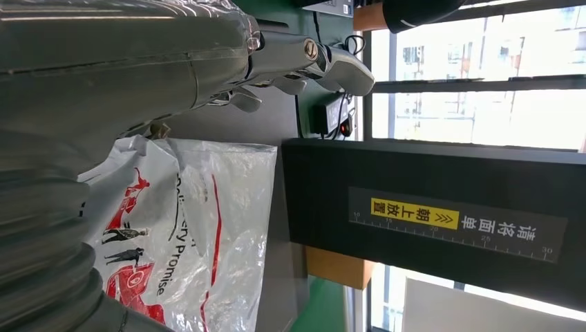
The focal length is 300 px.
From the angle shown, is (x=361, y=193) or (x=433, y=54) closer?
(x=361, y=193)

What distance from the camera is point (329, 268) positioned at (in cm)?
49.1

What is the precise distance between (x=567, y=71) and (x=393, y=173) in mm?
2829

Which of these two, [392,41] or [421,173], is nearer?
[421,173]

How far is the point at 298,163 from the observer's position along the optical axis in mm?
366

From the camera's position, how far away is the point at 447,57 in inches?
99.11

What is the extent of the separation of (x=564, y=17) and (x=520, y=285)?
9.316ft

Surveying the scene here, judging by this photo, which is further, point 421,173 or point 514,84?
point 514,84

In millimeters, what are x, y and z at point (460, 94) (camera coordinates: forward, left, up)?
(2521, -1421, 627)

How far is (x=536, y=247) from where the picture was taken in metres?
0.265

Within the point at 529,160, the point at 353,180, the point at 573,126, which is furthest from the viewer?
the point at 573,126

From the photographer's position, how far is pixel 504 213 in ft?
0.886

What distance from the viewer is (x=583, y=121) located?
221.3 cm

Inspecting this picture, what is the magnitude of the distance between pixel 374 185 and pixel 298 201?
4.07 inches

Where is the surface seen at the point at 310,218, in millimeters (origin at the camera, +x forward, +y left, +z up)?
(382, -22, -63)

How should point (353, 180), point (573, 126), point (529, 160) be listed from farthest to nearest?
1. point (573, 126)
2. point (353, 180)
3. point (529, 160)

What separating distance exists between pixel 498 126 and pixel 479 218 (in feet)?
8.764

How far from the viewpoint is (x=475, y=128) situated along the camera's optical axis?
251.8 centimetres

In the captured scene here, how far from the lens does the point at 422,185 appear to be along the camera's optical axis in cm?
29.8

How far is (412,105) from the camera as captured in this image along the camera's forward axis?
270.7cm

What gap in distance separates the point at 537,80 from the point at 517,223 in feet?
8.981

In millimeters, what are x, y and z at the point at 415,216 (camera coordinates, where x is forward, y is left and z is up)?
(311, -128, -50)

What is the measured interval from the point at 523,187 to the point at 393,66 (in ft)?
8.942
